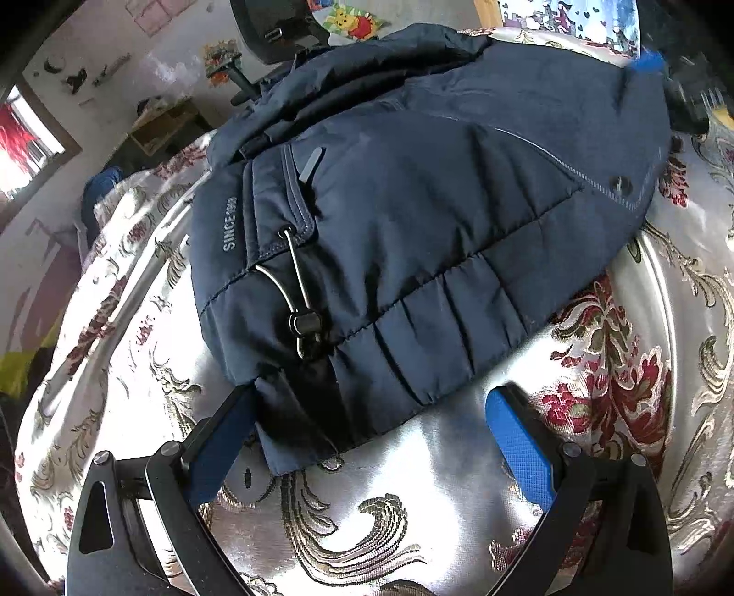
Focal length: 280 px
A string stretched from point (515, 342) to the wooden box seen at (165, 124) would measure 158.8 centimetres.
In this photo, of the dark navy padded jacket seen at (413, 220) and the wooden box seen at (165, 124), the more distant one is the wooden box.
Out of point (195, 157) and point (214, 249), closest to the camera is point (214, 249).
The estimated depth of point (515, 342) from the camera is 9.8 centimetres.
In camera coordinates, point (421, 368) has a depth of 10.3 centimetres.
